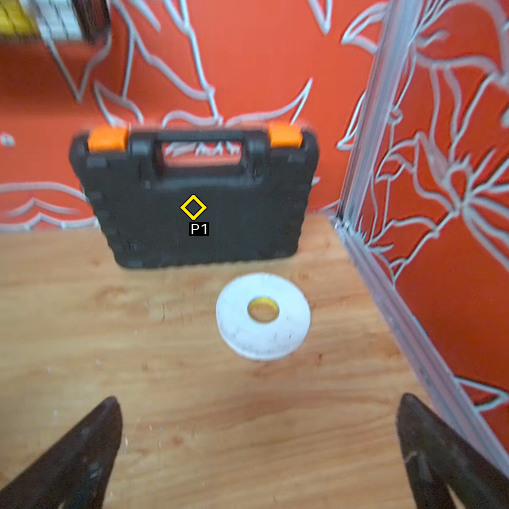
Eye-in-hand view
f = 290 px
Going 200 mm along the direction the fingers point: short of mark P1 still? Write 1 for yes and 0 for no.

1

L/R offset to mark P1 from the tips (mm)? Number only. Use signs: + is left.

+85

